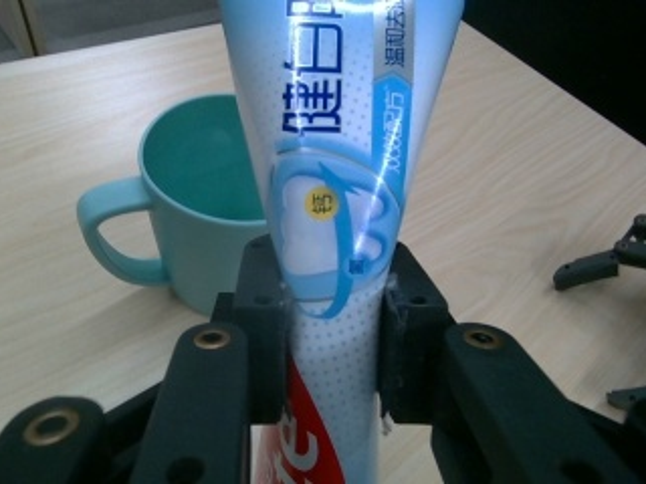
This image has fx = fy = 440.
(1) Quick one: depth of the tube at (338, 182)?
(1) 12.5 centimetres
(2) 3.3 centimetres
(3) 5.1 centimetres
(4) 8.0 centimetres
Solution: (4) 8.0 centimetres
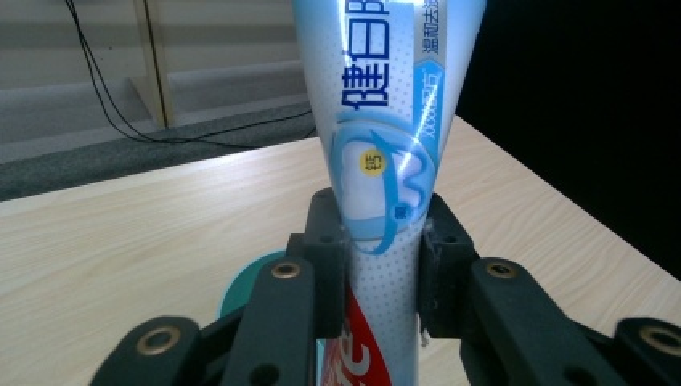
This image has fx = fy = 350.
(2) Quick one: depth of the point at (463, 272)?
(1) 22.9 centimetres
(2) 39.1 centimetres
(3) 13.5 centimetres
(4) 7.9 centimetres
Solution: (4) 7.9 centimetres
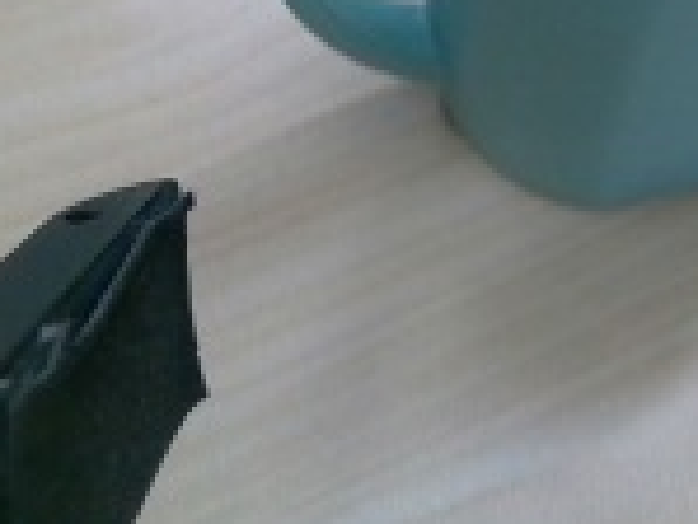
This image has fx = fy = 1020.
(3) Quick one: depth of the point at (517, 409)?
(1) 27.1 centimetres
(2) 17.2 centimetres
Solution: (2) 17.2 centimetres
